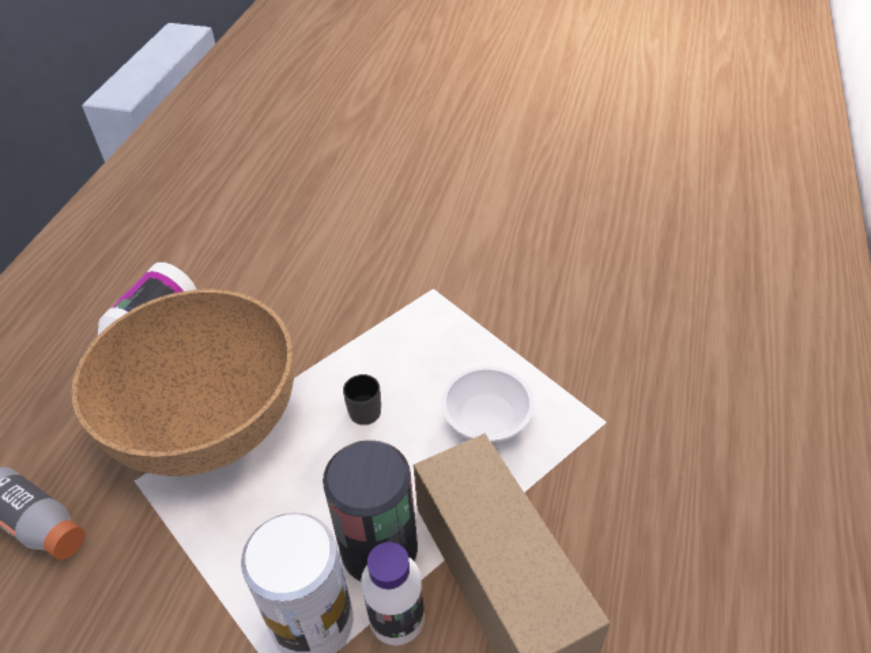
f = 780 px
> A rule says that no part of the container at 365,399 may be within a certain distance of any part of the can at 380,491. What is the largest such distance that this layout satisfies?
~0.098 m
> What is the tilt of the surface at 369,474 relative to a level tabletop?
~0 degrees
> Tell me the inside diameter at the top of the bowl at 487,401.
~0.079 m
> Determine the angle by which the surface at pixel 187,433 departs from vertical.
~90 degrees
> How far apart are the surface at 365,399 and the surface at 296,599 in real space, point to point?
~0.274 m
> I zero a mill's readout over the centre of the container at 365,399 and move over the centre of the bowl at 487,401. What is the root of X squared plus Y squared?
~0.120 m
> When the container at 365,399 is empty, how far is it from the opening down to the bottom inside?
~0.029 m
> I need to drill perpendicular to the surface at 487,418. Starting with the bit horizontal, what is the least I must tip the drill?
~90 degrees
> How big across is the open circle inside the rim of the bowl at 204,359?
~0.186 m
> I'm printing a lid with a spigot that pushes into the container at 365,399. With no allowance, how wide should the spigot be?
~0.032 m
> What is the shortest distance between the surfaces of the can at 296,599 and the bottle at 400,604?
~0.012 m
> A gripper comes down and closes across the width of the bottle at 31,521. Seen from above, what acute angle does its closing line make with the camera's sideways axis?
~56 degrees
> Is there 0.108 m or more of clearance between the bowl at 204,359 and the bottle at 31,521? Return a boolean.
False
